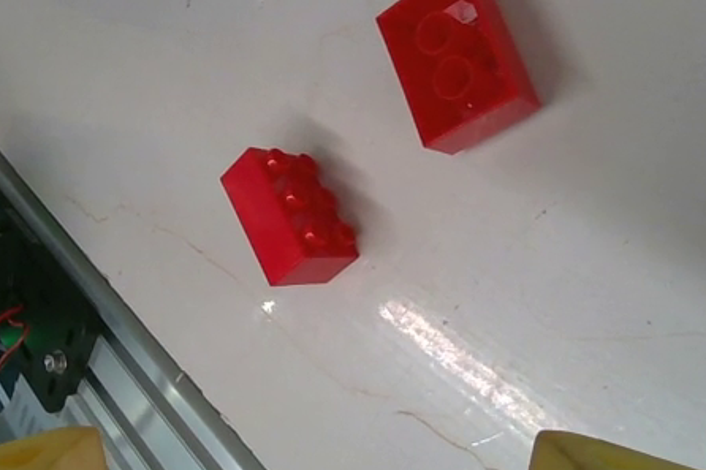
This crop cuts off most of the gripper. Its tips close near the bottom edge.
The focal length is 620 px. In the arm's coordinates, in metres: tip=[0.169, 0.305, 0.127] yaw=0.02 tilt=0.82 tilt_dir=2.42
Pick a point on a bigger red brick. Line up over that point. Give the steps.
Bigger red brick: pixel (458, 54)
Where the gripper would land: (559, 367)
Offset right in the image ≈ -0.020 m
Offset up in the image ≈ 0.092 m
Image right, in the arm's axes = (cos(yaw), sin(yaw)) = (cos(0.02), sin(0.02)) = (1.000, 0.020)
Image up, in the arm's axes = (-sin(yaw), cos(yaw)) = (-0.020, 1.000)
Move = offset right × image right + offset up × image up = -0.020 × (1.000, 0.020) + 0.092 × (-0.020, 1.000) = (-0.022, 0.092) m
New position = tip + move = (0.169, 0.305) + (-0.022, 0.092) = (0.147, 0.397) m
Distance to move = √((-0.022)² + 0.092²) = 0.095 m
Already lined up (within 0.02 m)? 0.095 ≥ 0.02, so no
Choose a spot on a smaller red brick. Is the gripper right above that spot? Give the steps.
Smaller red brick: pixel (290, 216)
Where the gripper would land: (559, 367)
Offset right in the image ≈ -0.080 m
Offset up in the image ≈ 0.048 m
Image right, in the arm's axes = (cos(yaw), sin(yaw)) = (cos(0.02), sin(0.02)) = (1.000, 0.020)
Image up, in the arm's axes = (-sin(yaw), cos(yaw)) = (-0.020, 1.000)
Move = offset right × image right + offset up × image up = -0.080 × (1.000, 0.020) + 0.048 × (-0.020, 1.000) = (-0.081, 0.046) m
New position = tip + move = (0.169, 0.305) + (-0.081, 0.046) = (0.088, 0.351) m
Distance to move = √((-0.081)² + 0.046²) = 0.093 m
Lined up (within 0.02 m)? 0.093 ≥ 0.02, so no
